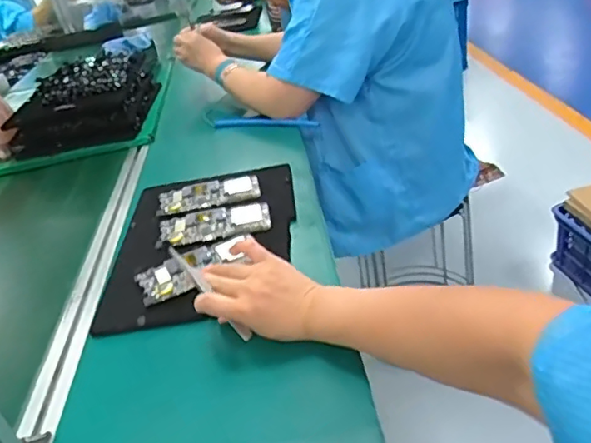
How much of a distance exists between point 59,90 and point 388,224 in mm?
707

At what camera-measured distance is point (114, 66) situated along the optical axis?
1.122 m

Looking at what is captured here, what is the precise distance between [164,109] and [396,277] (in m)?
0.874

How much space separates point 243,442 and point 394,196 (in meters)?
0.695

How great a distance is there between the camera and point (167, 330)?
1.954 ft

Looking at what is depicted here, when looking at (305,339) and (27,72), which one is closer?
(305,339)

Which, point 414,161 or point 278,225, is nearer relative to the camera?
point 278,225

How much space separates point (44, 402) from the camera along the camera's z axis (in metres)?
0.543

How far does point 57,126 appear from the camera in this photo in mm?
1014

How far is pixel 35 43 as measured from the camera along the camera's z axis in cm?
179.1

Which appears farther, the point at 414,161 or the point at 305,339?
the point at 414,161

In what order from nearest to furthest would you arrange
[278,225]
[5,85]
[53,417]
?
[53,417] < [278,225] < [5,85]

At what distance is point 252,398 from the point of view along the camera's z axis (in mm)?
510

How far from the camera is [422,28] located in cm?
94.4

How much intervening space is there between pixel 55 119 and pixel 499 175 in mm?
912

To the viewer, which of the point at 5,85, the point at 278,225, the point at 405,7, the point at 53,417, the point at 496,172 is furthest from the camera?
the point at 5,85

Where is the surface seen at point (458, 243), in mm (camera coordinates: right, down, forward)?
(436, 59, 1460)

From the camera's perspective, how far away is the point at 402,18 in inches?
36.55

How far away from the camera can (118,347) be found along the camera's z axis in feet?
1.934

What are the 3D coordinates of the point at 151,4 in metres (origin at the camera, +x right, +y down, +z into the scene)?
(-0.577, -0.872, 2.189)

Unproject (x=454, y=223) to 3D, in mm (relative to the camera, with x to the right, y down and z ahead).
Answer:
(423, 6, 1452)

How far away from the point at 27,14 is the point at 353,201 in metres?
1.652

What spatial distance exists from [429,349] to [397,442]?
2.684ft
